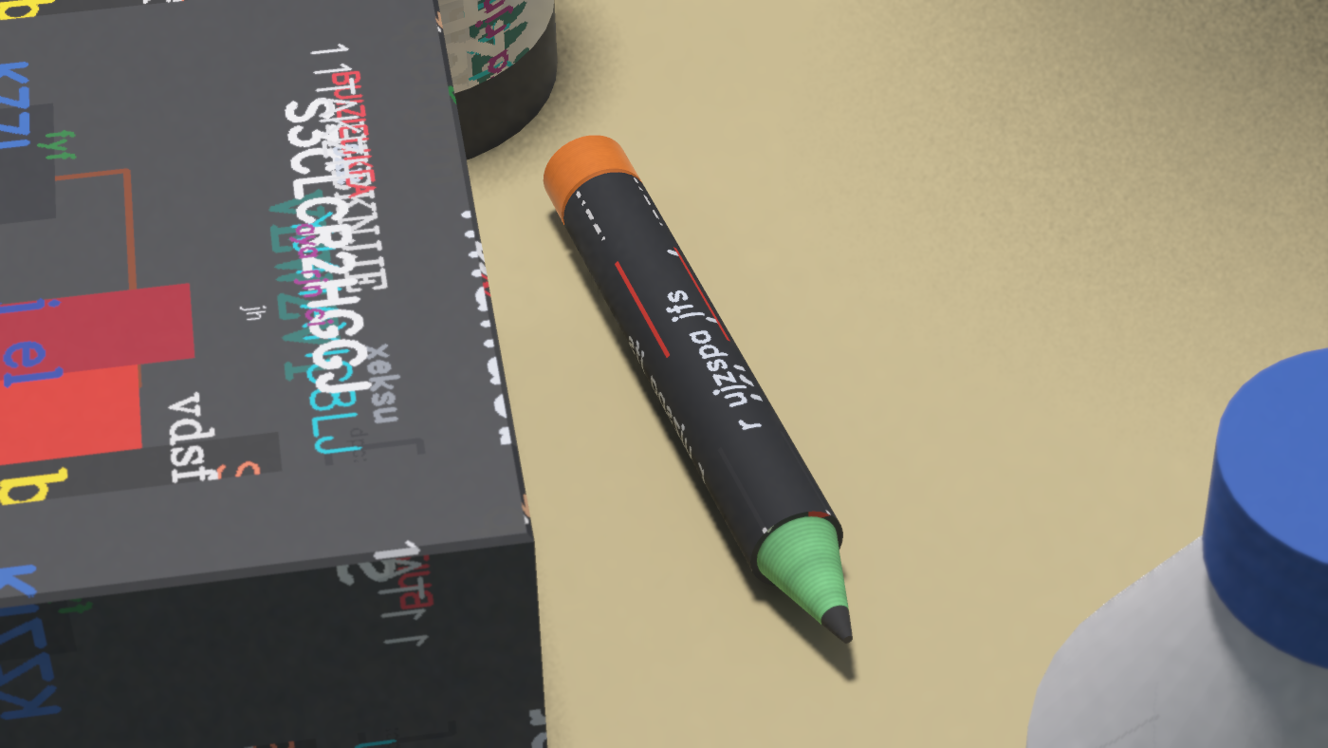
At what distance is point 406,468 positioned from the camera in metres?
0.370

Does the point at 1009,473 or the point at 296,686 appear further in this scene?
the point at 1009,473

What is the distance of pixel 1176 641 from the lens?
29.5 cm

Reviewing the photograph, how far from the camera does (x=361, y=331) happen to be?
388mm

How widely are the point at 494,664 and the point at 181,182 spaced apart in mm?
82

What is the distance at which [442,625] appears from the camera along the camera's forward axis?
0.369m

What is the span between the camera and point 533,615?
1.214 ft

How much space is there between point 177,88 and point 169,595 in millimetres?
93

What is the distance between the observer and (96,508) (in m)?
0.366

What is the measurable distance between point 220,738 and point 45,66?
0.347 ft

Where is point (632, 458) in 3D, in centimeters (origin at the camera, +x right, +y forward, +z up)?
(-0.5, 48.3, -1.3)

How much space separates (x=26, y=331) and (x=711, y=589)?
11.9cm

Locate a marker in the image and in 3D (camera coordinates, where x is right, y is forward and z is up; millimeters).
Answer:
(701,379), at (6, 475, -1)

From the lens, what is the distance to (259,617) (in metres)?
0.363

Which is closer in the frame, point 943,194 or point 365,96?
point 365,96

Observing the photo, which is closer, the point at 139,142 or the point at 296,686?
the point at 296,686

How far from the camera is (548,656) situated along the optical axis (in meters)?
0.453

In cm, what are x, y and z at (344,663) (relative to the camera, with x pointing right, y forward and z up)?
(-3.8, 37.0, -3.4)
